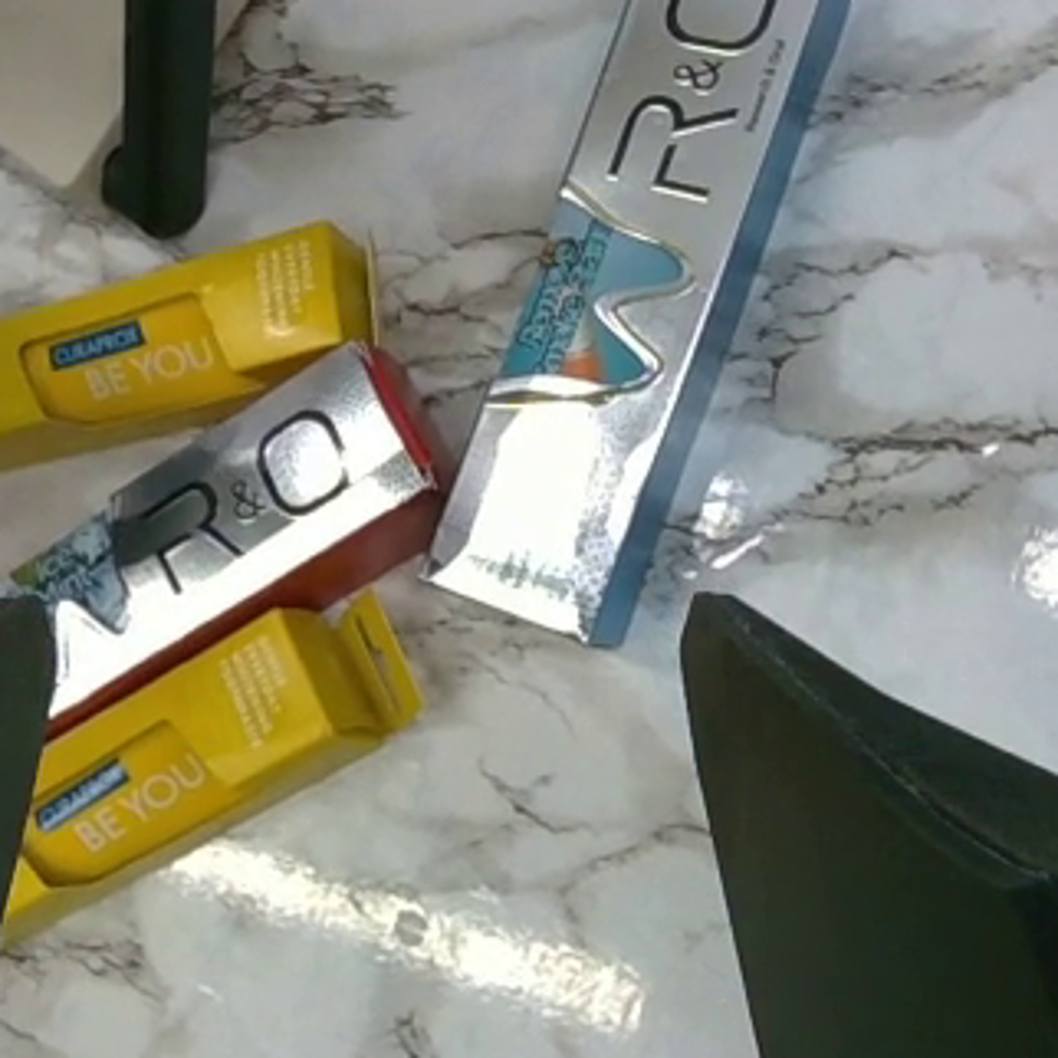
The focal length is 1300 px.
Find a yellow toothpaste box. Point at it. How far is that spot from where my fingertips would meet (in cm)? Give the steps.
Where the fingertips would meet: at (360, 628), depth ≈ 14.9 cm
Yellow toothpaste box: at (159, 353), depth ≈ 37.5 cm
Forward = object depth − fingertip depth = 37.5 − 14.9 = 22.6 cm
Right of the fingertips ≈ -6.8 cm
Down from the fingertips ≈ -5.0 cm
Distance = √(forward² + right² + down²) = √(22.6² + (-6.8)² + (-5.0)²) = 24.1 cm
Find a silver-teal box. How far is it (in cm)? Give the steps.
Pixel: (737, 8)
Edges: (554, 223), (746, 292)
Apparent size = √((746 − 554)² + (292 − 223)²) = 204 px
True size ≈ 5.1 cm
Distance = focal length × true size ÷ apparent size = 1300 × 5.1 ÷ 204 = 32.5 cm
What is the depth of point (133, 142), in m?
0.37
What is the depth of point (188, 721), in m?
0.34
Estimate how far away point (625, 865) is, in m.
0.33
